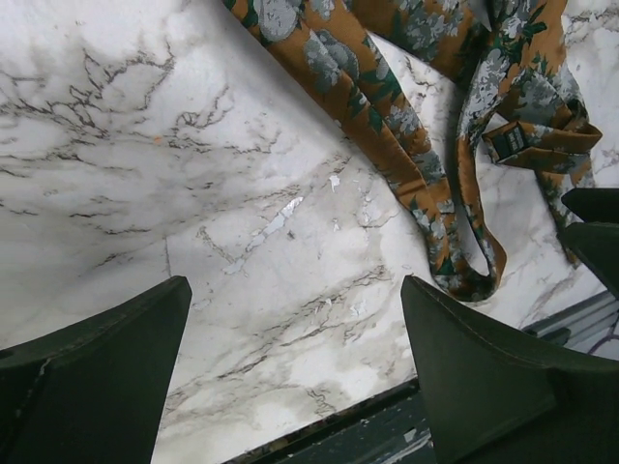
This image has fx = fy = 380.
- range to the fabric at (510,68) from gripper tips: 185 mm
